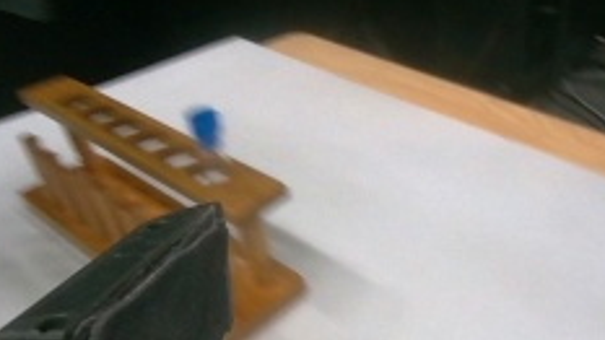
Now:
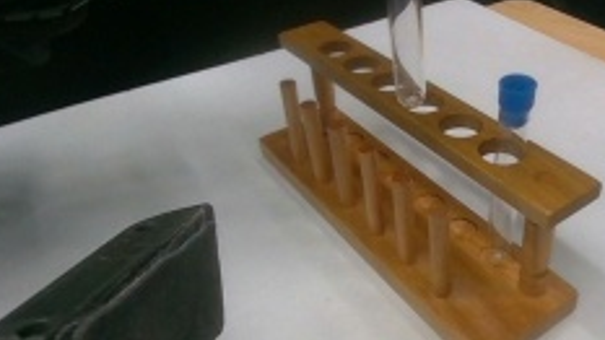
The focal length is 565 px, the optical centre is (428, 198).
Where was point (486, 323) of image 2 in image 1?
hidden
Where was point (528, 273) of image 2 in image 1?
[254, 269]
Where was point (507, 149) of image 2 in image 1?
[217, 170]
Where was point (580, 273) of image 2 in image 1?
[312, 264]
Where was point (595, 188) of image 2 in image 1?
[281, 190]
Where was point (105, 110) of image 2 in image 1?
out of view
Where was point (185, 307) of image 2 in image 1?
on the gripper
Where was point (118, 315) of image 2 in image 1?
on the gripper
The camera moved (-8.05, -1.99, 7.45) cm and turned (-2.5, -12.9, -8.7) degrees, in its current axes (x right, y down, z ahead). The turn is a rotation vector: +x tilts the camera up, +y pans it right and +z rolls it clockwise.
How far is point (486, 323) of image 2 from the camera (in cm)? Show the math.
Match in image 1: hidden, so can't triangulate
Depth by eye ≈ 27.6 cm
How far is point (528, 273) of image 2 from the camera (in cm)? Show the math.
Match in image 1: (254, 269)
Lens distortion: small
With the camera's turn undone = (254, 269) rotated by (2.5, 12.9, 8.7) degrees = (380, 225)
Shift in x = 380 - 528 = -148 px
Pixels from centre = 380 - 428 = -48 px
Depth = (focal length · move right - pixels from centre · move ahead) / shift = (565 · (-8.05) - (-48) · 7.45) / (-148) = (-4548.25 - (-357.6)) / (-148) = -4190.65 / (-148) = 28.3 cm
